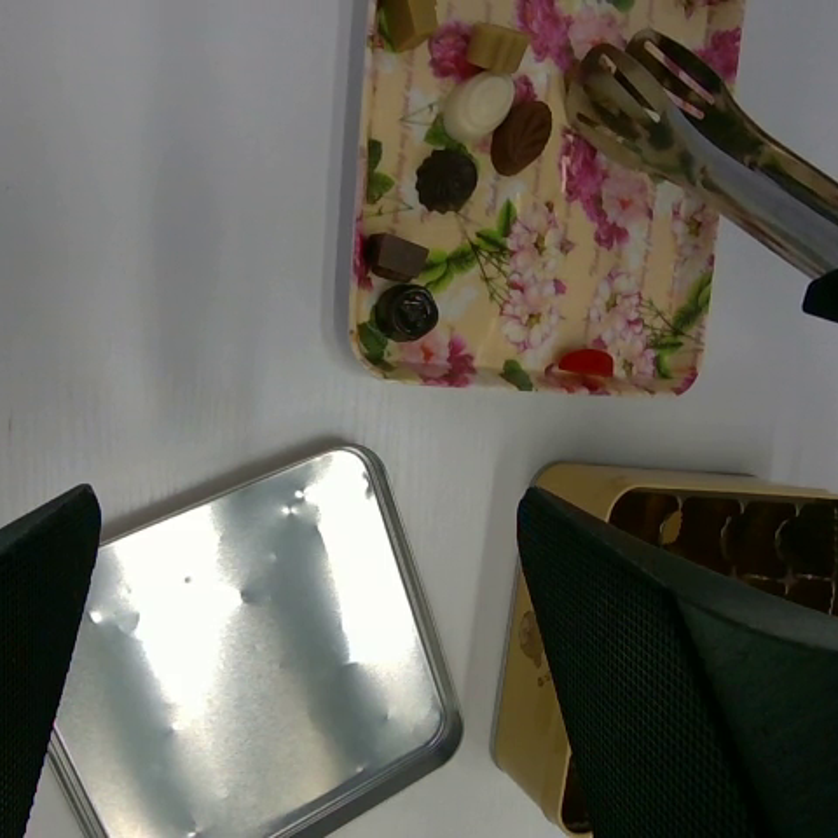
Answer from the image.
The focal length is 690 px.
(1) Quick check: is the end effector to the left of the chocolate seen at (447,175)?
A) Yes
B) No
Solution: A
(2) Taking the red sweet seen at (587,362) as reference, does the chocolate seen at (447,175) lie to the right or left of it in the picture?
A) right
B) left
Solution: B
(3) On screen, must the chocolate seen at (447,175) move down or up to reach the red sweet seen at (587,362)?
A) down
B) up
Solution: A
